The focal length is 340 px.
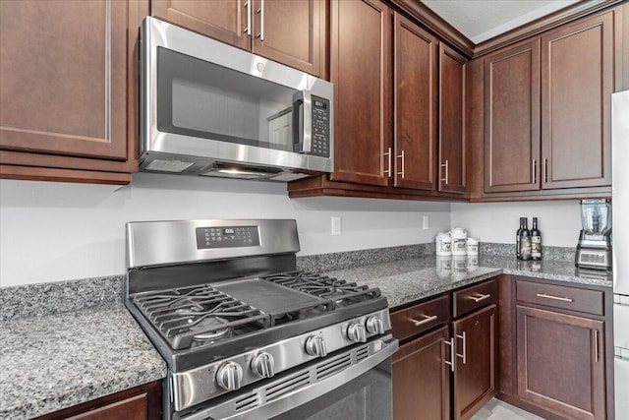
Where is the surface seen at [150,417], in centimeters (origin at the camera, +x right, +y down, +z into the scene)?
(-39, 49, 80)

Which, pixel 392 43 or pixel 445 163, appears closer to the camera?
pixel 392 43

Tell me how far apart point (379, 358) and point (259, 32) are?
4.28ft

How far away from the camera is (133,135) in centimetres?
107

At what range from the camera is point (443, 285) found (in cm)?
163

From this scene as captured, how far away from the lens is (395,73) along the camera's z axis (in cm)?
187

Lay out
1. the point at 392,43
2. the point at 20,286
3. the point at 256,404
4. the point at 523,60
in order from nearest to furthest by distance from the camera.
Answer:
the point at 256,404 < the point at 20,286 < the point at 392,43 < the point at 523,60

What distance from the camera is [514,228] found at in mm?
2561

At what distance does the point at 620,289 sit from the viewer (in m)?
1.65

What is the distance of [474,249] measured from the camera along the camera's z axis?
2586 millimetres

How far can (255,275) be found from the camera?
5.18 feet

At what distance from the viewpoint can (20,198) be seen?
1.12 metres

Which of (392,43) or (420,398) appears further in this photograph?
(392,43)

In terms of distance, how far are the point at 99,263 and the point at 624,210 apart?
7.78ft

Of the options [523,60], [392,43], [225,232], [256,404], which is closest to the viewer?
[256,404]

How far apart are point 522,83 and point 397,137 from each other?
107 cm

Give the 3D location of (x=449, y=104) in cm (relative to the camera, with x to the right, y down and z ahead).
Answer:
(91, -71, 226)

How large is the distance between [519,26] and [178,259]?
2.63m

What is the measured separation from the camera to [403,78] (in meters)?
1.92

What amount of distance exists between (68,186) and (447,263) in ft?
6.98

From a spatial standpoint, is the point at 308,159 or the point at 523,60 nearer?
the point at 308,159

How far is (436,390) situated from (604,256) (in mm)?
1293

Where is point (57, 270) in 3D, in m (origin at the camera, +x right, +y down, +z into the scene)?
(-0.90, 0.21, 1.18)
